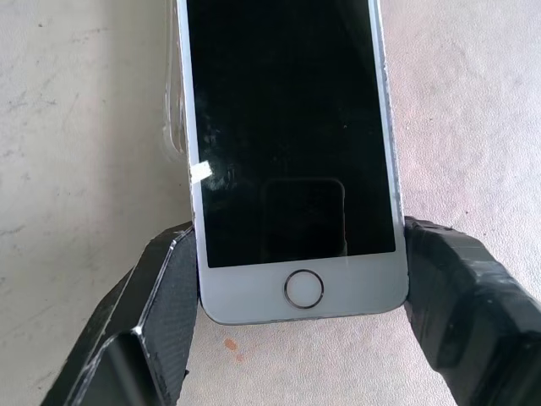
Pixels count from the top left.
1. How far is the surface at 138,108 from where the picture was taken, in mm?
~110 millimeters
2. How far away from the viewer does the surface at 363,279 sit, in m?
~0.09 meters
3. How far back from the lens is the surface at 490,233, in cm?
~11 centimeters
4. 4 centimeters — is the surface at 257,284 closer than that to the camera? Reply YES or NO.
NO
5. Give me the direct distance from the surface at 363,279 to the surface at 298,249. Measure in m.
~0.02 meters
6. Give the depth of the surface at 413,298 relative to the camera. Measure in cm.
~9 centimeters
